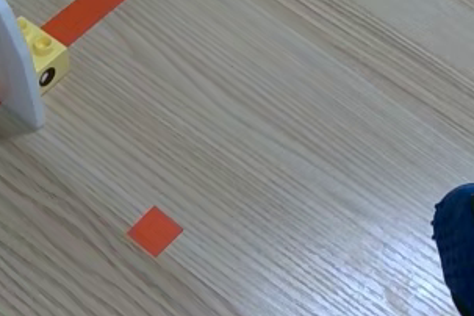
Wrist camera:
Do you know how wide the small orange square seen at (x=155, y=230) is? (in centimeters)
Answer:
1.9cm
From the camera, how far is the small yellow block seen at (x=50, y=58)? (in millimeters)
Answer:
306mm
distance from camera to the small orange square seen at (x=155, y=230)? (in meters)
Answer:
0.299m
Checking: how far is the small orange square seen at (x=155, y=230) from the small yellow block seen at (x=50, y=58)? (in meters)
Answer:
0.101m
